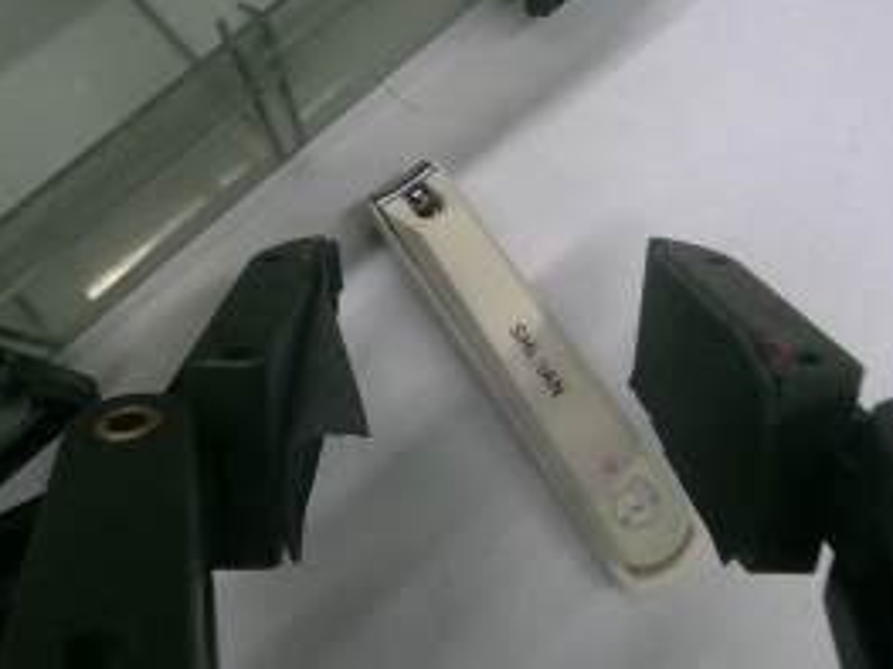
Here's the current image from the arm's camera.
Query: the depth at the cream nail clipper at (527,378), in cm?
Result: About 10.4 cm.
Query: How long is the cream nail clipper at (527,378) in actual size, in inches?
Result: 2.8 in.
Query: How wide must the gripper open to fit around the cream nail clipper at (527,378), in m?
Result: About 0.014 m, judging by the image.
